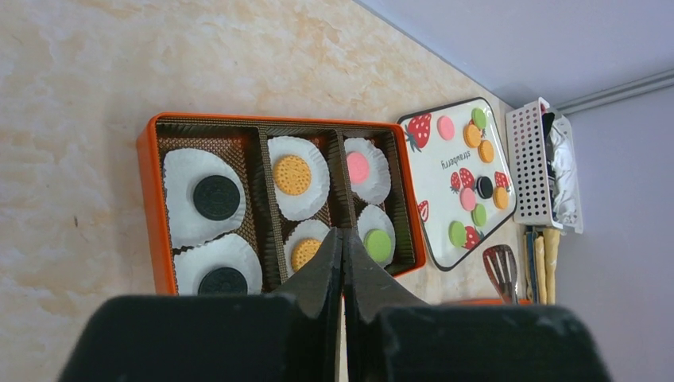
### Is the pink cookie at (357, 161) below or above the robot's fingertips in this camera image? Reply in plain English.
In the camera image, the pink cookie at (357, 161) is above the robot's fingertips.

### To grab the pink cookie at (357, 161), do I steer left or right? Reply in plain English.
From what I can see, right.

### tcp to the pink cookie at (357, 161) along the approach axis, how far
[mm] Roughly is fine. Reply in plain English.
Something like 257 mm.

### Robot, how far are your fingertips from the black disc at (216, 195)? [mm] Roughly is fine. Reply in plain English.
233 mm away.

